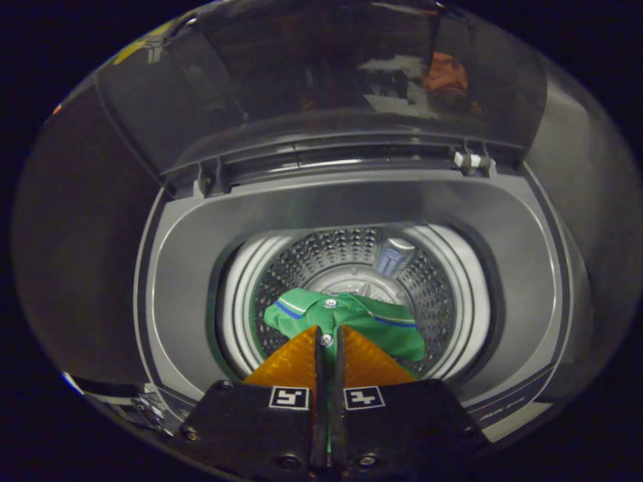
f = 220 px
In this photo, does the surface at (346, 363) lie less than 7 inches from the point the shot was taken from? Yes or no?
Yes
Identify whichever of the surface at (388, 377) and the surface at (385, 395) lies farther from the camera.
That's the surface at (388, 377).
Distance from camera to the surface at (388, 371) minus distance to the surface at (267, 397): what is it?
Estimated 1.0 inches.
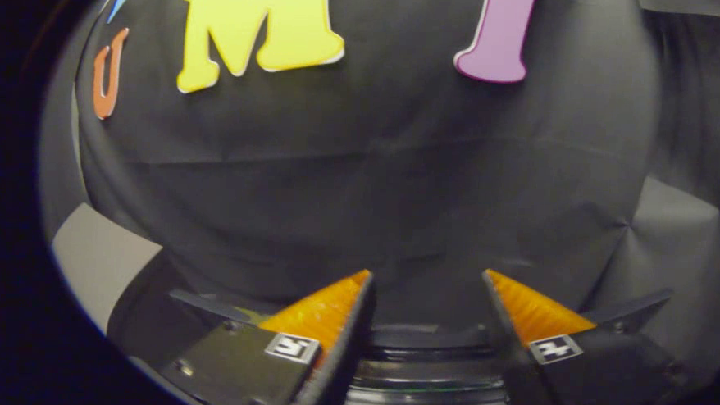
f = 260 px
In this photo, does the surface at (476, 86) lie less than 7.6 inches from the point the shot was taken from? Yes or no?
No
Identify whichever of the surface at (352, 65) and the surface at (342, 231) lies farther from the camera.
That's the surface at (342, 231).
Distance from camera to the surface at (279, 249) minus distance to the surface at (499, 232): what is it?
Estimated 4.8 inches.
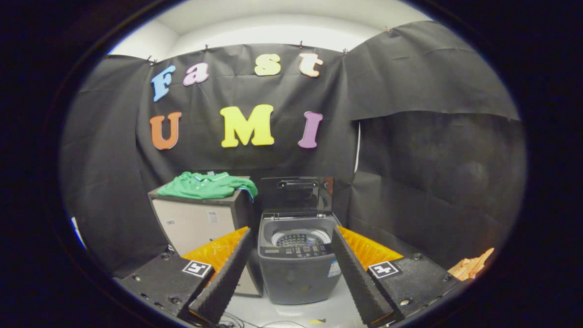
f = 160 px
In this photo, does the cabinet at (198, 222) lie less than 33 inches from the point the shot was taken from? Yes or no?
Yes
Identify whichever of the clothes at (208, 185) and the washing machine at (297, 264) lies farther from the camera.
That's the clothes.
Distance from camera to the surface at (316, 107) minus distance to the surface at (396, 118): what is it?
Estimated 15.6 inches.
